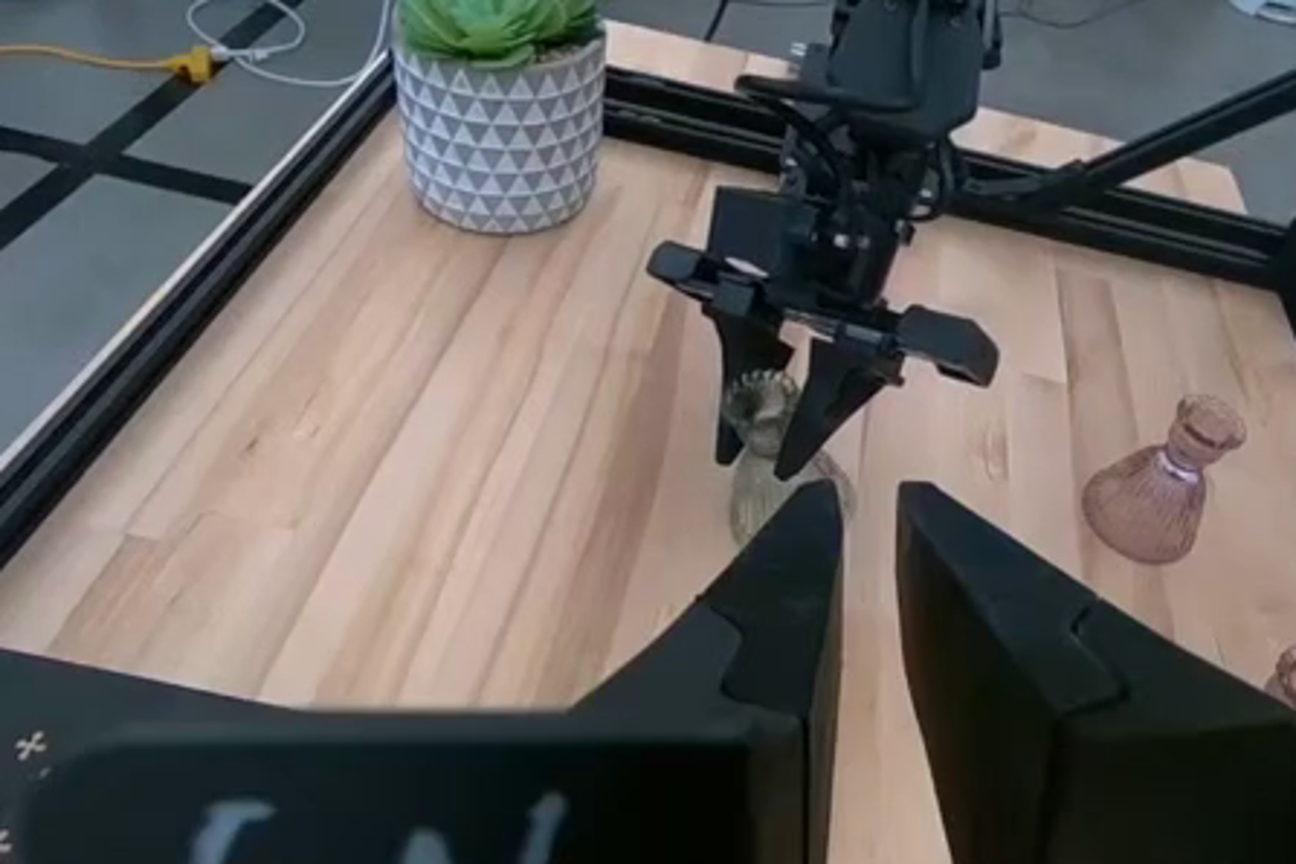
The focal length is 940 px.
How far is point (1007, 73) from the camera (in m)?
2.80
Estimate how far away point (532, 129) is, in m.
0.58
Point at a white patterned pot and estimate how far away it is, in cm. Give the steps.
Pixel: (500, 126)
Endpoints: (407, 141), (601, 133)
Size in the image = √((601 − 407)² + (141 − 133)²) = 194 px
Real size ≈ 12.3 cm
Depth = focal length × real size / size in the image = 940 × 12.3 / 194 = 59.6 cm
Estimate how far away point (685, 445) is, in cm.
54.5
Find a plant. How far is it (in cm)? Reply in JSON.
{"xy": [485, 15], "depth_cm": 54.3}
